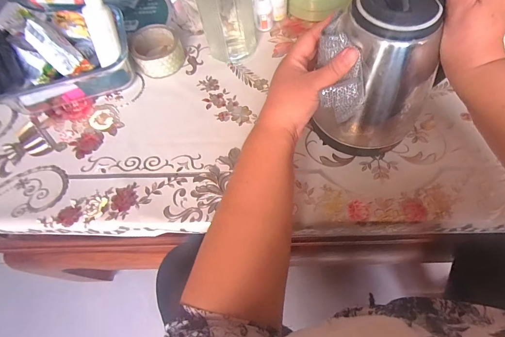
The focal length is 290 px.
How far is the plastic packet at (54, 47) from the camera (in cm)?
43.3
